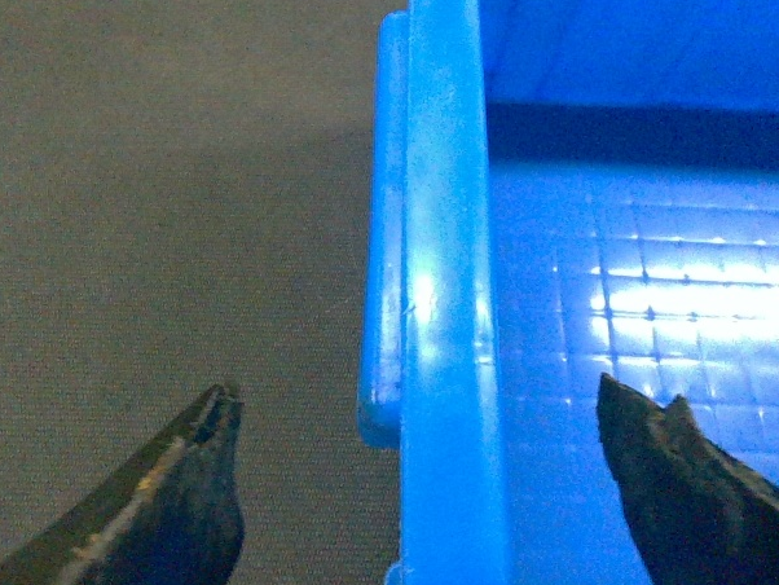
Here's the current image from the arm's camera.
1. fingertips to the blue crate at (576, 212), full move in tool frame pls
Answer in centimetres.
9.8cm right, 3.8cm down, 18.6cm forward
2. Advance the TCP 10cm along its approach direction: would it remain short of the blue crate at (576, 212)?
yes
